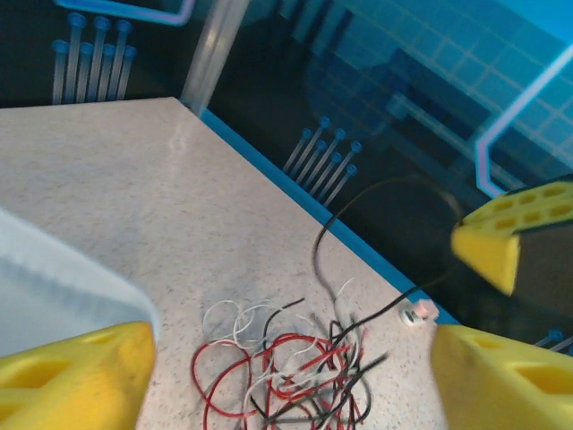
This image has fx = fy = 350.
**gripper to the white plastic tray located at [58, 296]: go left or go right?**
left

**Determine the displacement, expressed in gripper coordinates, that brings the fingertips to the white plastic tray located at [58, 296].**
left 21.1 centimeters, down 13.6 centimeters, forward 17.4 centimeters

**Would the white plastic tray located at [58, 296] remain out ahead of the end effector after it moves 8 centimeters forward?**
yes

